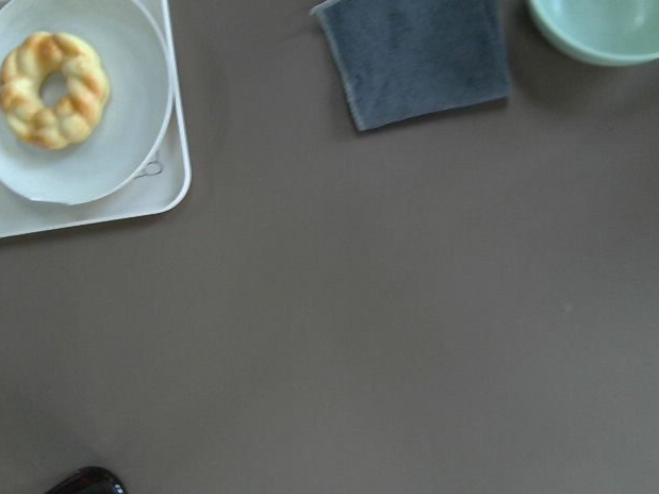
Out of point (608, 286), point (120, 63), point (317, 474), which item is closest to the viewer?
point (608, 286)

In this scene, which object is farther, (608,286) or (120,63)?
(120,63)

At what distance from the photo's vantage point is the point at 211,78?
430mm

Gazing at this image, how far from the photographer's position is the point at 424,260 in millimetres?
398

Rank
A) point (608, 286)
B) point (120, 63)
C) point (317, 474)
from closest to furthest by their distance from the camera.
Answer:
point (608, 286) → point (317, 474) → point (120, 63)

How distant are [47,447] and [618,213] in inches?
20.91

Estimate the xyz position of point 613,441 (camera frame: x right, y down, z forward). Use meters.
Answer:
(0.214, 0.147, 0.371)

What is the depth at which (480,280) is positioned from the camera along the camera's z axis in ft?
1.278

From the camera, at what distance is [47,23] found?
44.6 cm

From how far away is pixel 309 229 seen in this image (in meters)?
0.414

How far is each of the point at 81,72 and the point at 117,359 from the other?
0.827 ft

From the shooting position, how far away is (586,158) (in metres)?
0.377

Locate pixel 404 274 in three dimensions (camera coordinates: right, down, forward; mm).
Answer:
(61, 22, 400)

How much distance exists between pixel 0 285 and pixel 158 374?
7.10 inches

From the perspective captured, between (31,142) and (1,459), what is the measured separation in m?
0.300

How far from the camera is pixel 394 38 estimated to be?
399 mm

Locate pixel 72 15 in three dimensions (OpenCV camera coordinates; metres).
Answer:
(-0.232, -0.209, 0.441)

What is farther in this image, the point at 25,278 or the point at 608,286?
the point at 25,278

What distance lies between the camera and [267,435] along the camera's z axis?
16.45 inches

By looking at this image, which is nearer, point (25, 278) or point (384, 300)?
point (384, 300)

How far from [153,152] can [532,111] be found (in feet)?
1.012

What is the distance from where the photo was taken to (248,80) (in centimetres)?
42.4

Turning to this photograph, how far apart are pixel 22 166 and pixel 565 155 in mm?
472
